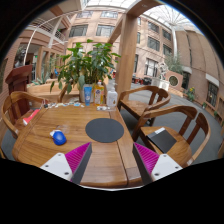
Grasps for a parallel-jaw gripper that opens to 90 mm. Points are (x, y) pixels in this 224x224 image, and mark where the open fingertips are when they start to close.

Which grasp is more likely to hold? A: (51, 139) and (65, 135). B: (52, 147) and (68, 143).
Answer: A

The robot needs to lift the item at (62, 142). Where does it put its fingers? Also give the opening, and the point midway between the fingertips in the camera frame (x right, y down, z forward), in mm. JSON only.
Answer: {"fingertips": [[51, 141], [64, 134]], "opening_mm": 81, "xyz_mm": [-253, 124, 342]}

